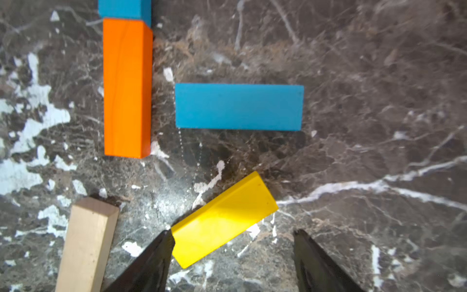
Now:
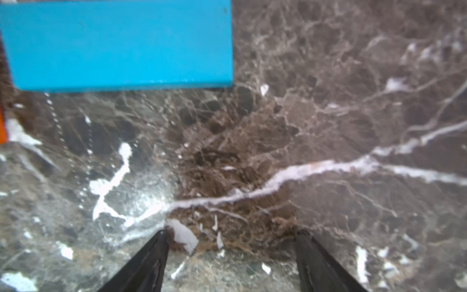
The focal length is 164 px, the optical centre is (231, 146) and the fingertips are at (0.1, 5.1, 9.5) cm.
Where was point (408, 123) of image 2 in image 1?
[409, 160]
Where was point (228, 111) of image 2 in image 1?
[289, 145]
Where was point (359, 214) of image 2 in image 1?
[374, 221]
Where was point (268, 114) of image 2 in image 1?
[315, 148]
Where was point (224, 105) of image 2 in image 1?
[287, 141]
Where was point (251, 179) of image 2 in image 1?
[300, 190]
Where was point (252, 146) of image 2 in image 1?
[303, 168]
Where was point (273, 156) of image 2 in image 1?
[316, 176]
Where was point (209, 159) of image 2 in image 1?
[273, 175]
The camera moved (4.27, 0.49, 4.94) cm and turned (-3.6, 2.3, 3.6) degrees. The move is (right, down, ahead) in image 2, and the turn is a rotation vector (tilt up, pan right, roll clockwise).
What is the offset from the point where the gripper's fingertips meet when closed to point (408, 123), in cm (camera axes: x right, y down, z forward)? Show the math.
Same point in image 1: (409, 160)
Lens distortion: small, but non-square pixels can throw off triangulation
Depth by eye: about 8.7 cm
Right of the camera = (x - centre x) * depth / focal length = (408 - 231) * 8.7 / 164 = 9.4 cm
Down from the camera = (y - centre y) * depth / focal length = (123 - 146) * 8.7 / 164 = -1.2 cm
From the fingertips = (right, down, depth) - fingertips = (9.4, -1.2, 8.7) - (0.1, 5.1, 9.5) = (9.3, -6.3, -0.8) cm
Is that point where the fingertips would close? no
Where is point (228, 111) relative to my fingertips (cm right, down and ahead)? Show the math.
Same point in image 1: (289, 145)
Lens distortion: small
With the camera's turn undone = (289, 145) rotated by (3.6, -2.3, -3.6) degrees = (281, 131)
Disparity in x = 281 - 228 = 53 px
Pixels from centre = 281 - 231 = 50 px
Depth = (focal length * move right - pixels from centre * move ahead) / disparity = (164 * 4.27 - 50 * 4.94) / 53 = (700.28 - 247) / 53 = 453.28 / 53 = 8.6 cm
Right of the camera = (x - centre x) * depth / focal length = (228 - 231) * 8.6 / 164 = -0.2 cm
Down from the camera = (y - centre y) * depth / focal length = (111 - 146) * 8.6 / 164 = -1.8 cm
From the fingertips = (right, down, depth) - fingertips = (-0.2, -1.8, 8.6) - (0.1, 5.1, 9.5) = (-0.3, -6.9, -0.9) cm
Is that point where the fingertips would close? no
